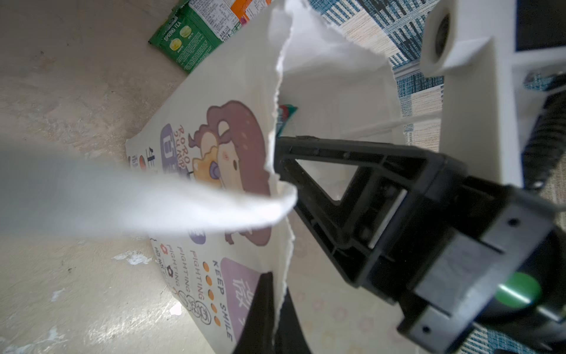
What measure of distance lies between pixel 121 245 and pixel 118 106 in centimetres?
16.7

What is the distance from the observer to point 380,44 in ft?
2.053

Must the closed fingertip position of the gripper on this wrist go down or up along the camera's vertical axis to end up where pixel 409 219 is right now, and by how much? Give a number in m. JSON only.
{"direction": "up", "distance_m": 0.032}

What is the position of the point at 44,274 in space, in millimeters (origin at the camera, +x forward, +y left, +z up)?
(209, 241, -103)

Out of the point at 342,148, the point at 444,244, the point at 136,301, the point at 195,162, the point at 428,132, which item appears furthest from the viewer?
the point at 428,132

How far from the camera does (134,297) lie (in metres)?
0.256

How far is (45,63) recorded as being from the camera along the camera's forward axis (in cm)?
21.9

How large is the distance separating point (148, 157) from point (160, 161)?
0.106 ft

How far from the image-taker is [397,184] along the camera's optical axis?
0.275 feet

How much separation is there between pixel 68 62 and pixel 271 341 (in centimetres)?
33.7

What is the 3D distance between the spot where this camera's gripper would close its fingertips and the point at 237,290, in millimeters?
25

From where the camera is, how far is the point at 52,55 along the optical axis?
0.223 meters

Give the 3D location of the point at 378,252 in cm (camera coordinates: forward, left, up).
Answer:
(8.7, -4.7, -3.4)

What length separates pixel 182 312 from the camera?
0.291 metres

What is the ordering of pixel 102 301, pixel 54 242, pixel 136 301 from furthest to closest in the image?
pixel 136 301, pixel 102 301, pixel 54 242

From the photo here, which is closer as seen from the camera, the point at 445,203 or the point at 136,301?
the point at 445,203

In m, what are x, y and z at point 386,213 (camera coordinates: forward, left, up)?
(0.086, -0.050, -0.017)

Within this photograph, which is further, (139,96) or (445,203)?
(139,96)

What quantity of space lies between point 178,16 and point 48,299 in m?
0.362

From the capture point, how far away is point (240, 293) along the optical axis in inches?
4.17

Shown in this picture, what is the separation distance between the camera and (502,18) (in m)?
0.078

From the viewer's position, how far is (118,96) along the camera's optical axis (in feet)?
0.848

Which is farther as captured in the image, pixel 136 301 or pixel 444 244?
pixel 136 301

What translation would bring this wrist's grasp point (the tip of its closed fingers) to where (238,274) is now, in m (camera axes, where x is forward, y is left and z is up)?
(0.012, 0.017, -0.001)

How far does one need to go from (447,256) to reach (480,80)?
0.240 ft

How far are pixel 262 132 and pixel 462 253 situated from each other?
0.278 feet

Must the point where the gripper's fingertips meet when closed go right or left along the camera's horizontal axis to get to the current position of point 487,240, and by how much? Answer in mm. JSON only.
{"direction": "right", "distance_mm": 75}
